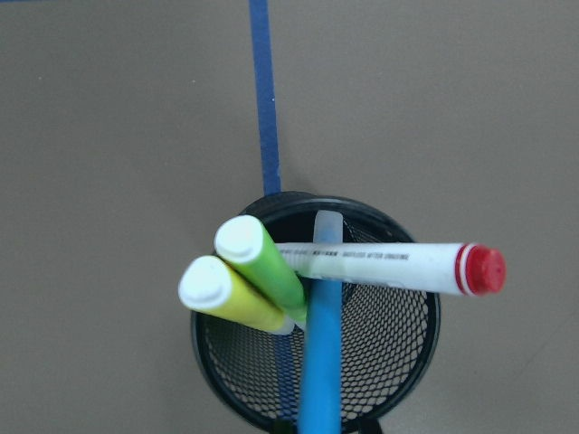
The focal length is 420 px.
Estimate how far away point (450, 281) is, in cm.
12.2
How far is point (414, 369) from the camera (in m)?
0.157
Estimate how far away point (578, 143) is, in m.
0.253
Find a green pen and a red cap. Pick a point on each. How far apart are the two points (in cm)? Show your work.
Green pen: at (244, 243), depth ≈ 12.3 cm
Red cap: at (485, 267), depth ≈ 11.5 cm
Difference across the image ≈ 6.7 cm
Depth difference = 12.3 - 11.5 = 0.8 cm
Total distance = √(difference across the image² + depth difference²) = √(6.7² + 0.8²) = 6.7 cm
